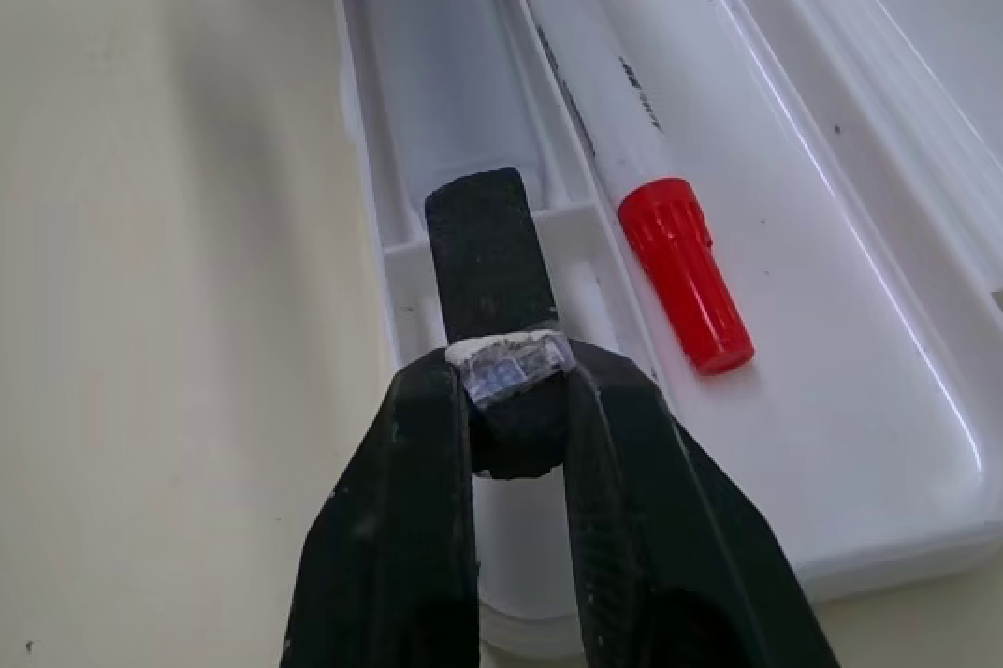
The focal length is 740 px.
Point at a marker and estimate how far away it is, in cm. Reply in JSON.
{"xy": [659, 212], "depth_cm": 12.8}
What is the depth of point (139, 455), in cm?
13.5
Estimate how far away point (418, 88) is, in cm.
14.2
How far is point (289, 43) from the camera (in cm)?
18.0
